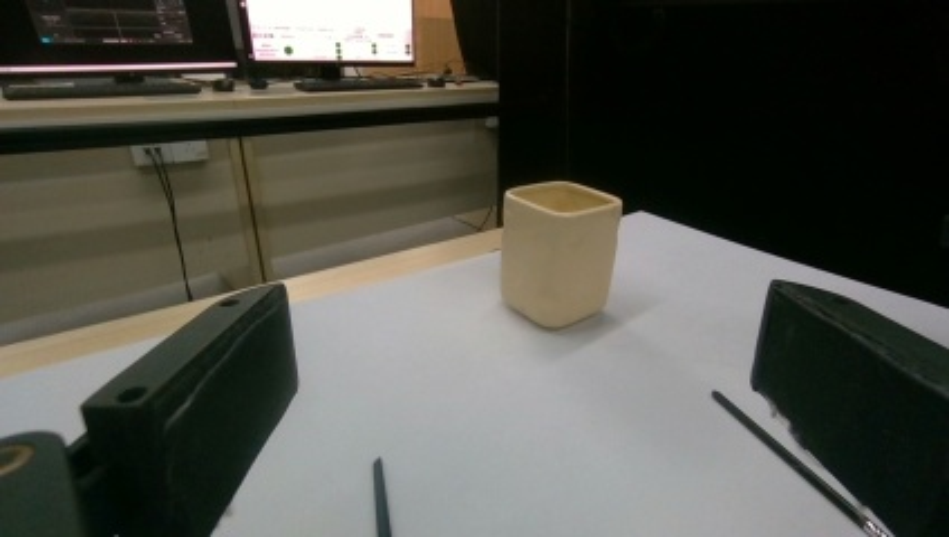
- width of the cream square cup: 3.8 inches
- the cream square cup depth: 14.9 inches
